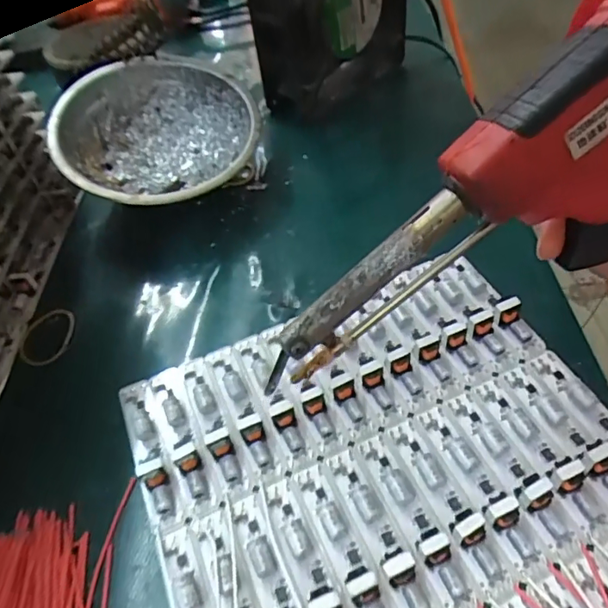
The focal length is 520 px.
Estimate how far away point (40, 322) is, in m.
0.282
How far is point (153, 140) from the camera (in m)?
0.317
